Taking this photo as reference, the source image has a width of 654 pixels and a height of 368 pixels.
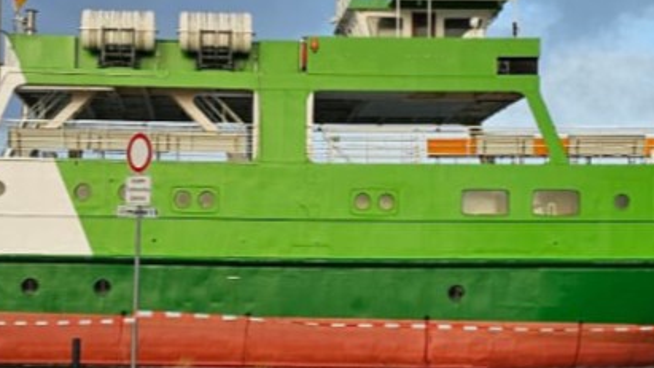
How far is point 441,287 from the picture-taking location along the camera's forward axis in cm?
2411

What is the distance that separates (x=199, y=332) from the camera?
938 inches

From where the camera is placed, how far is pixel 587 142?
82.5 feet

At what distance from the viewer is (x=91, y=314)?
78.3 feet

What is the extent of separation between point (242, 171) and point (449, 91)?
3.84m

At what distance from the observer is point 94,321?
23.8 meters

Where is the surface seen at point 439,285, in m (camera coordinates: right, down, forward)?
(1.82, 1.65, 24.11)

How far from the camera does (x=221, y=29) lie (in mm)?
24731

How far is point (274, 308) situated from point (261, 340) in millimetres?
553

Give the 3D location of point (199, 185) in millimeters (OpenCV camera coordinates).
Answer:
(-2093, 27, 24169)

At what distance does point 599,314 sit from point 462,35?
223 inches

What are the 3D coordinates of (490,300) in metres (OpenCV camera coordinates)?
(2.64, 1.88, 24.14)

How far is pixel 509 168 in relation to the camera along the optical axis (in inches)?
964

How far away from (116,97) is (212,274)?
13.1ft

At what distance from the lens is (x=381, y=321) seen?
23.9 metres

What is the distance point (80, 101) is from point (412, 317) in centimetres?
682

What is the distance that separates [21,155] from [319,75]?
524 centimetres

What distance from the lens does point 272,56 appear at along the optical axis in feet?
81.5
